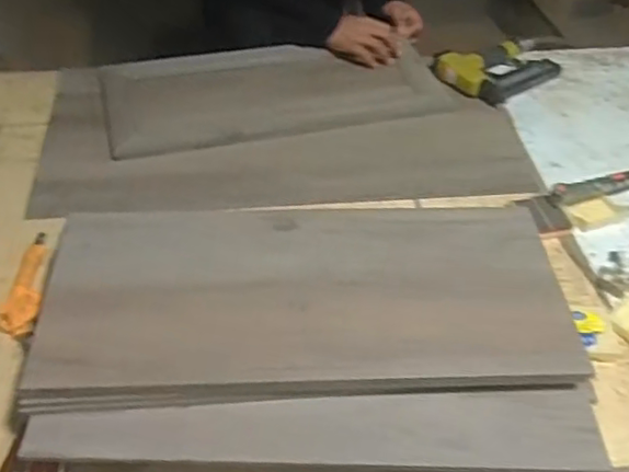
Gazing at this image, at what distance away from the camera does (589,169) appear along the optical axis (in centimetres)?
107.4

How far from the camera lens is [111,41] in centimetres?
200.9

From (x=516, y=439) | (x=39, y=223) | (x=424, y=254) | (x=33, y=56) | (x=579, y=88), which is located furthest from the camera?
(x=33, y=56)

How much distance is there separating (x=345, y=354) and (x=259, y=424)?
111 millimetres

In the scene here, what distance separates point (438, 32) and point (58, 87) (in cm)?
191.5

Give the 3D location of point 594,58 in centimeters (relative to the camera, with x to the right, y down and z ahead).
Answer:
(54.2, -34.3, 130.5)

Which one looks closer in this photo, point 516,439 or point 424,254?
point 516,439

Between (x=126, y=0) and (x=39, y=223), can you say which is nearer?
(x=39, y=223)

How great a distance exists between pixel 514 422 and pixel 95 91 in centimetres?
82.1

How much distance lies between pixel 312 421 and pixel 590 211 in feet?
1.940

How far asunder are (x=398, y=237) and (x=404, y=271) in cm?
3.6

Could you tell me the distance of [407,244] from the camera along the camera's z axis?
0.702 m

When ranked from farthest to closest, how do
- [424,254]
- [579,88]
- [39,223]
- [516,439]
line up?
[579,88]
[39,223]
[424,254]
[516,439]

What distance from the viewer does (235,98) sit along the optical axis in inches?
43.47

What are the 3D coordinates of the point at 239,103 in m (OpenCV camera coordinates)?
(-0.123, -0.217, 1.096)

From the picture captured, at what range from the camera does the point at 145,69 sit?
44.82 inches

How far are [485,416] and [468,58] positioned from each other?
69.3cm

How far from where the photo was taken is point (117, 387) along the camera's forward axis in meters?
0.645

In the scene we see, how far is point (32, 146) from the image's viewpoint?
1012 mm

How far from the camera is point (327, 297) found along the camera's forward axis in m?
0.693

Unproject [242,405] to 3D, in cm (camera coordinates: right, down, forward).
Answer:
(-7.1, 16.7, 65.6)

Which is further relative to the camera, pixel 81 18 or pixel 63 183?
pixel 81 18

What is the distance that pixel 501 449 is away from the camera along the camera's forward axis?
635 millimetres
